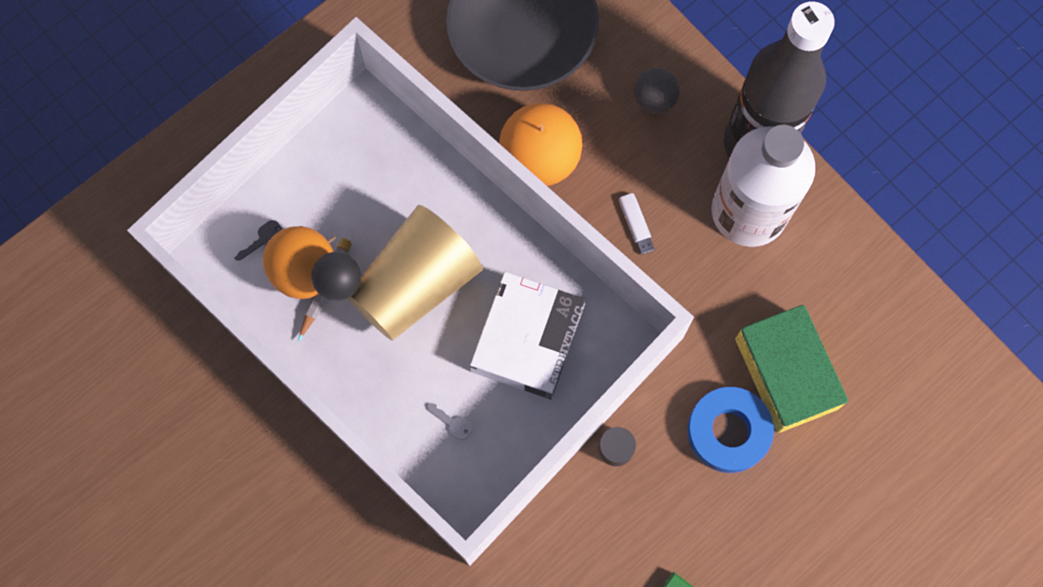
Depth estimate for the cup near (414, 273), please. Answer: 105.9 centimeters.
Work out which of the spot at (719, 40) and the sponge near (790, 368) is closer to the camera. Answer: The sponge near (790, 368).
Work out how far the spot at (811, 139) is from the spot at (719, 40). Answer: 20.6 centimeters.
Report the point-to-point distance between the spot at (581, 393) and the sponge near (790, 368). Answer: 17.3 centimeters.
Estimate the camera's range to the spot at (811, 139). Answer: 194.9 centimeters.
what is distance between the cup near (414, 273) and the USB stick near (636, 223) Answer: 20.6 centimeters.
How much is the distance from the spot at (445, 204) to the spot at (759, 170)? Answer: 28.1 centimeters.
